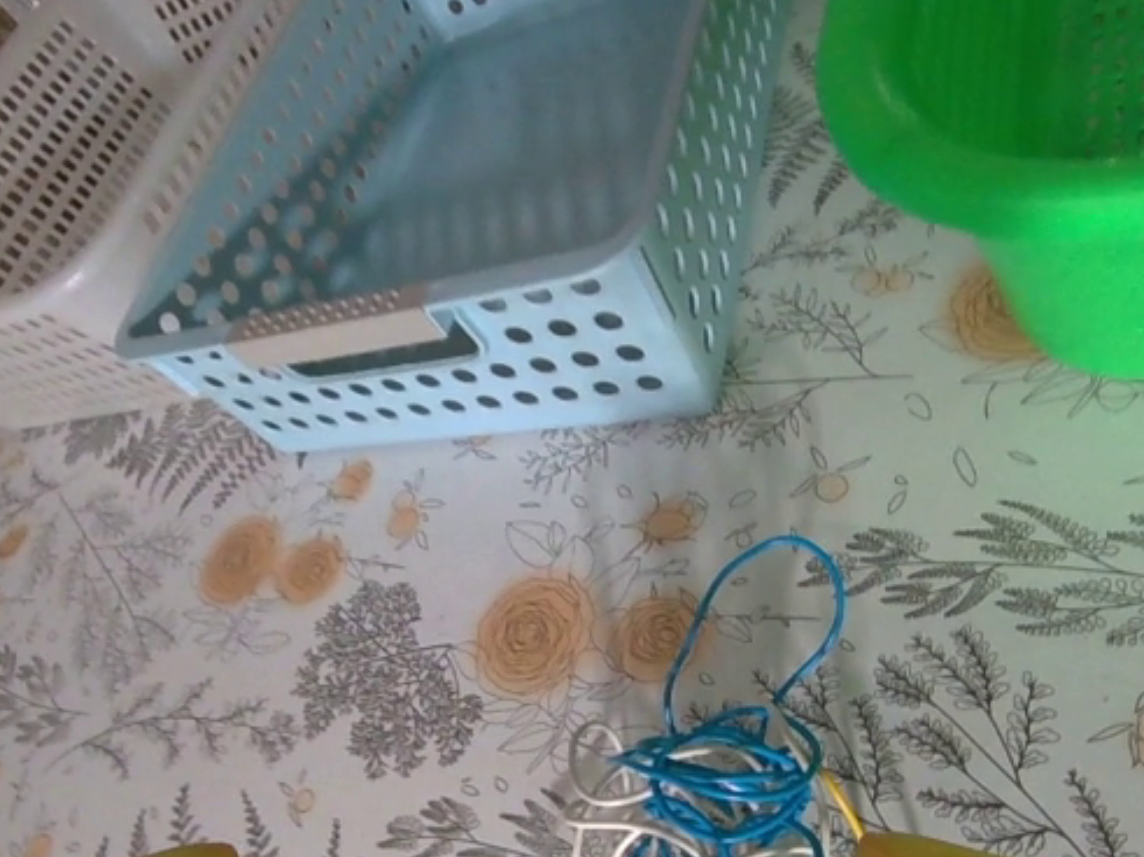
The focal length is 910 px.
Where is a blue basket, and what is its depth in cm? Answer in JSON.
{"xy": [467, 224], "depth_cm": 40.4}
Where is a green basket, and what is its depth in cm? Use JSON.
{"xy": [1082, 122], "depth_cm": 27.2}
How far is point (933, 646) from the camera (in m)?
0.22
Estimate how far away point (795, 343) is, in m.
0.29
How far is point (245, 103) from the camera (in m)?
0.37
